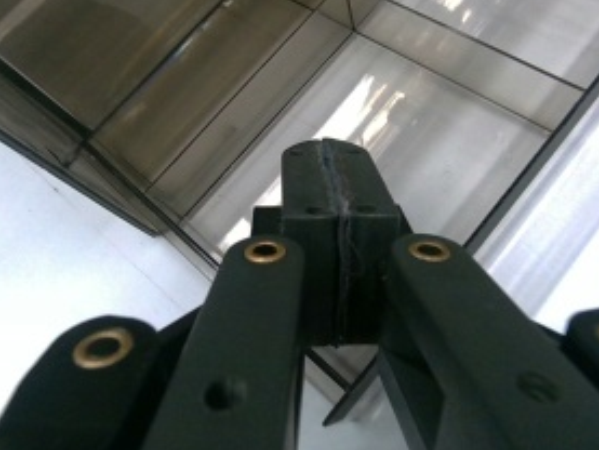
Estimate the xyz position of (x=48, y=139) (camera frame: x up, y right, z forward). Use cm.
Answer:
(1.6, -4.8, 8.8)

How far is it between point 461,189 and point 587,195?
25 mm

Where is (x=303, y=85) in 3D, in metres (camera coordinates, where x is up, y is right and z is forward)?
(0.039, 0.001, 0.131)

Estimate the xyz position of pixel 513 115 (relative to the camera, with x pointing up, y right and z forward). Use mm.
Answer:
(26, 51, 111)

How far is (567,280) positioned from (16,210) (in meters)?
0.152

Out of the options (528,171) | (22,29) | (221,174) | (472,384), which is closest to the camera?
(472,384)

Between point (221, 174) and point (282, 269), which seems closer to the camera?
point (282, 269)

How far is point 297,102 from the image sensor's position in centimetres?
13.0

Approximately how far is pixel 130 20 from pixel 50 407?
0.230 ft

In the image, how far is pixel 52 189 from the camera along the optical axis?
5.66 inches

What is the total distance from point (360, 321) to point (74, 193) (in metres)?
0.102

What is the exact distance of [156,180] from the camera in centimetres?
11.9

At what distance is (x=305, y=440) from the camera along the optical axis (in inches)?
3.81

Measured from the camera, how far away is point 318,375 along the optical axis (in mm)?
98

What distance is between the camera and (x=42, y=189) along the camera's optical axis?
0.476ft

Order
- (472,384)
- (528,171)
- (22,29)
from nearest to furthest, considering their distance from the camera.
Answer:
(472,384), (22,29), (528,171)

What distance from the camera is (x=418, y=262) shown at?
6.5cm

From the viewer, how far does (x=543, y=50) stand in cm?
11.5

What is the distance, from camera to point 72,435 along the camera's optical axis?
44 millimetres

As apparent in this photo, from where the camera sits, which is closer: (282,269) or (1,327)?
(282,269)

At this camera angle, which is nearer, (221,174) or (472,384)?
(472,384)

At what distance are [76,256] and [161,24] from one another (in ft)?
0.235

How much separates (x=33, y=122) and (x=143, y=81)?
0.023 meters
